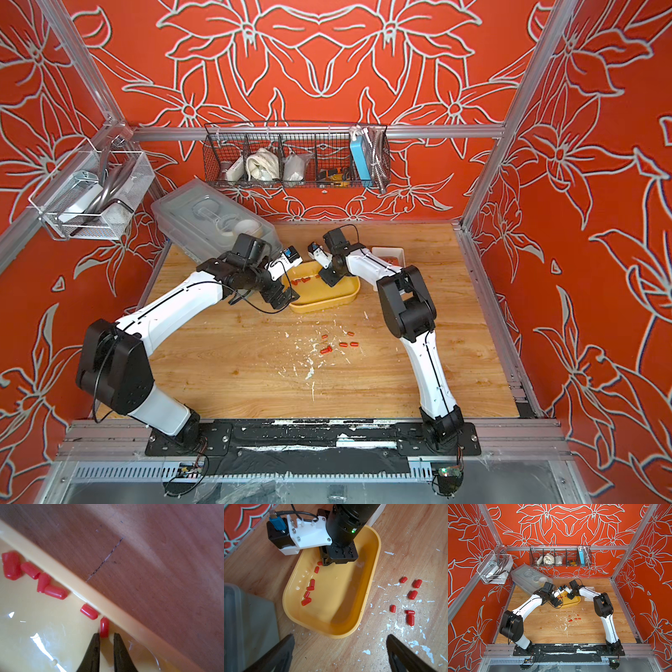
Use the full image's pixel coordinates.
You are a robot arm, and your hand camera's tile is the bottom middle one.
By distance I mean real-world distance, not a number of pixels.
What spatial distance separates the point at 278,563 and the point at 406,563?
378mm

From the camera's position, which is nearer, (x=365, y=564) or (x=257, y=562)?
(x=365, y=564)

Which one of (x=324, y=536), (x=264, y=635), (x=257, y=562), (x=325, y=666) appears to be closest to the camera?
(x=324, y=536)

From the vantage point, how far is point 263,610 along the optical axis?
0.203m

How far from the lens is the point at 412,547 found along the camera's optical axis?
0.888ft

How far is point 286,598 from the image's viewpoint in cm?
19.9

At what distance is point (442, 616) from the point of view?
226mm

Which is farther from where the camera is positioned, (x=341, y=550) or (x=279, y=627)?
(x=279, y=627)

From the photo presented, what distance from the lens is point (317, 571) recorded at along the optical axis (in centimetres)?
26.9

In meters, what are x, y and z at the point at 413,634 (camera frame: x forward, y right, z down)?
(0.222, 0.187, 0.104)

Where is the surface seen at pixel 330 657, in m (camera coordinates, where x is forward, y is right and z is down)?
(0.225, -0.013, 0.152)

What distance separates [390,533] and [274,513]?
0.306 meters

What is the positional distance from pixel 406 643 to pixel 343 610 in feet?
0.536

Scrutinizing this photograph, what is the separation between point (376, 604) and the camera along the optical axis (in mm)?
242

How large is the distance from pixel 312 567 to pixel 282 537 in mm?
120

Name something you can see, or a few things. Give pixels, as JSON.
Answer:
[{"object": "large clear lidded box", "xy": [231, 620]}]

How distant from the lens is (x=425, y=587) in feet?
0.799

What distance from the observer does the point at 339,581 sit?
26.1cm
